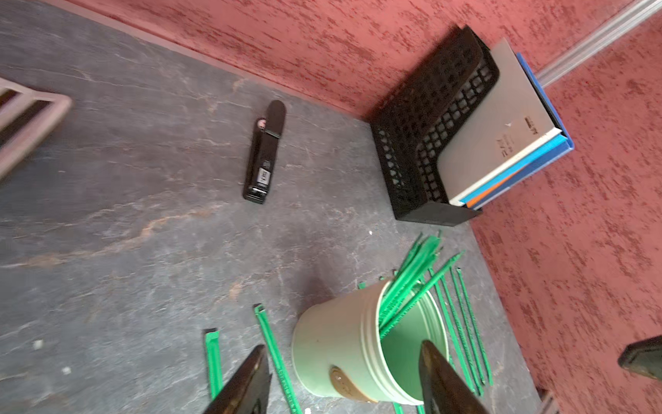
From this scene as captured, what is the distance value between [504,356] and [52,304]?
0.806 meters

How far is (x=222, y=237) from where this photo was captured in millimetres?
340

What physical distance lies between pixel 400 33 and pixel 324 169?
11.22 inches

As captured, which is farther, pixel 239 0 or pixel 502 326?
pixel 502 326

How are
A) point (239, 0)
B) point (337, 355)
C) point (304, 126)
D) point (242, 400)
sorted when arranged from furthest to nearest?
point (304, 126)
point (239, 0)
point (337, 355)
point (242, 400)

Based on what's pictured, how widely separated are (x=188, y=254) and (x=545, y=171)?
86.6 cm

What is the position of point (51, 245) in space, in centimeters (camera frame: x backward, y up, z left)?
(-24.8, -3.3, 25.2)

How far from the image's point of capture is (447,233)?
2.248 feet

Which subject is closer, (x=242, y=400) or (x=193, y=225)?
(x=242, y=400)

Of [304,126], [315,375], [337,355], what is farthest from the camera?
[304,126]

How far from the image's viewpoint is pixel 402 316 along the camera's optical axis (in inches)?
12.42

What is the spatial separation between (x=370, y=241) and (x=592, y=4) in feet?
2.228

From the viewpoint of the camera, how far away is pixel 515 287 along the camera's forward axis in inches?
29.33

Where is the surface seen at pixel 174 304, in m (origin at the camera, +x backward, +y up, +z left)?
(-0.283, -0.096, 0.163)

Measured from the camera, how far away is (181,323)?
280 mm

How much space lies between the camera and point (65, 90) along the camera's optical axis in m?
0.305

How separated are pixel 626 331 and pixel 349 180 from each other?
28.13 inches

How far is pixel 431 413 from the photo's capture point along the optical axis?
8.1 cm

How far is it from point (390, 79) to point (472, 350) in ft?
1.936

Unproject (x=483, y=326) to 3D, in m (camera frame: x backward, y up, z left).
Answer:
(-0.612, -0.270, -0.369)

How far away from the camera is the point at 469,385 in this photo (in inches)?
19.62

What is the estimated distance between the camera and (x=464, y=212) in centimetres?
61.8

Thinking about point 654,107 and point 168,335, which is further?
point 654,107
